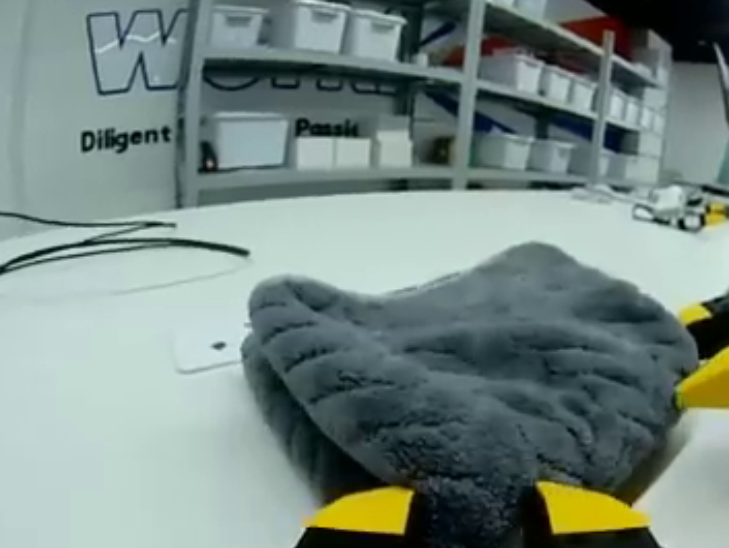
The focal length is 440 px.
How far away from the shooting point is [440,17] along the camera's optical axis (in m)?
2.620

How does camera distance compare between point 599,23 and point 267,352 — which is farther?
point 599,23

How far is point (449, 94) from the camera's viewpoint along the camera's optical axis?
2.877 meters

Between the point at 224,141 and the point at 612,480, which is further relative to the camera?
the point at 224,141

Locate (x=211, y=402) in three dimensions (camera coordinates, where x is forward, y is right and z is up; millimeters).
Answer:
(227, -88, -68)

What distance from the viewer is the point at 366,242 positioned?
1.839ft

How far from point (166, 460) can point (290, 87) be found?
2533 mm

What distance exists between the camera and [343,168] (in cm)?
233.6

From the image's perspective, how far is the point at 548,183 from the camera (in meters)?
3.339

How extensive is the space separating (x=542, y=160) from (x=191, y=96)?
101.86 inches

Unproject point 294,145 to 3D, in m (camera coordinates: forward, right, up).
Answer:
(2.236, -0.392, 0.666)

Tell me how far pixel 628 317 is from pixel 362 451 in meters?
0.147

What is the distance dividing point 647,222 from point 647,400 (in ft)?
3.088

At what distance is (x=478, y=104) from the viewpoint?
3137mm

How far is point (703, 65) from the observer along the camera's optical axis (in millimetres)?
3889

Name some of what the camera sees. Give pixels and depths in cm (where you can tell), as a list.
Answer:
- small white card (209,348): 28.6 cm
- grey fluffy towel (467,367)
- black cable (75,245)
- white table (13,462)

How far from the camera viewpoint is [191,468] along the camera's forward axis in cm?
17.7

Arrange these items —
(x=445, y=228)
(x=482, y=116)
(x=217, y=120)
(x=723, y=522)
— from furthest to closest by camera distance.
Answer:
(x=482, y=116), (x=217, y=120), (x=445, y=228), (x=723, y=522)
